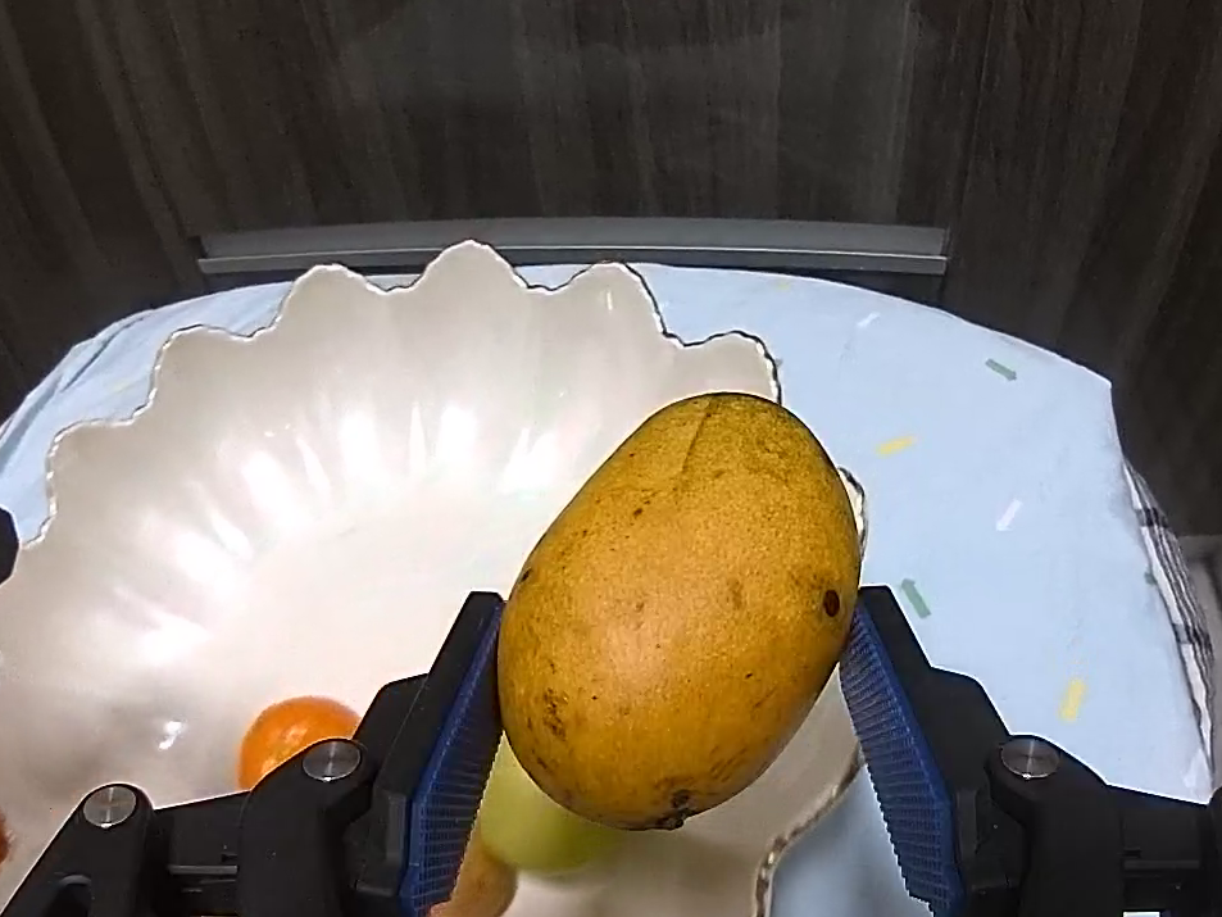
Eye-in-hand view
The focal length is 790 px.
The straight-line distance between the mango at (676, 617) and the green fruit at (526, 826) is 11 cm.
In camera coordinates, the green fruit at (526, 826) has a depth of 17 cm.
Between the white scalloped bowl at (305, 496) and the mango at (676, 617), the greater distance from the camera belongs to the white scalloped bowl.
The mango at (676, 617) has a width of 5 cm.
